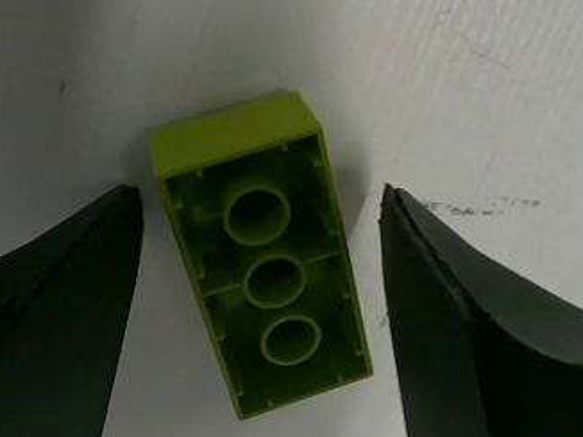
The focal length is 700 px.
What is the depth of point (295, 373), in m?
0.153
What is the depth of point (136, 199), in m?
0.144
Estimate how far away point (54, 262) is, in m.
0.098
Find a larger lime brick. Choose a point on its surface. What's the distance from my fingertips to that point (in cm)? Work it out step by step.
Where the fingertips would meet: at (258, 198), depth ≈ 14.9 cm
Larger lime brick: at (242, 172), depth ≈ 13.5 cm
Ahead = object depth − fingertip depth = 13.5 − 14.9 = -1.4 cm
Right of the fingertips ≈ -0.3 cm
Down from the fingertips ≈ -0.6 cm
Straight-line distance = √(ahead² + right² + down²) = √((-1.4)² + (-0.3)² + (-0.6)²) = 1.6 cm
